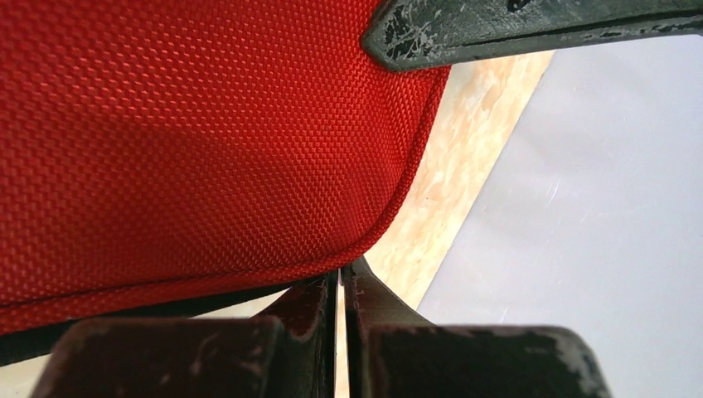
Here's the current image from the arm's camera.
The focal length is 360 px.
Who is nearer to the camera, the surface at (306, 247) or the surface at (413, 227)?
Pretty sure it's the surface at (306, 247).
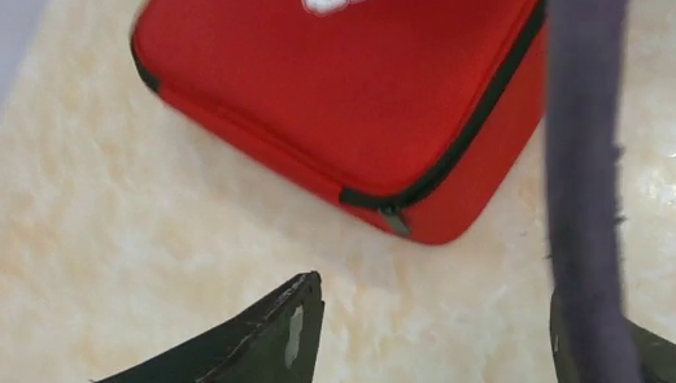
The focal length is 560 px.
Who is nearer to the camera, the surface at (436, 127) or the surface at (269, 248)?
Pretty sure it's the surface at (436, 127).
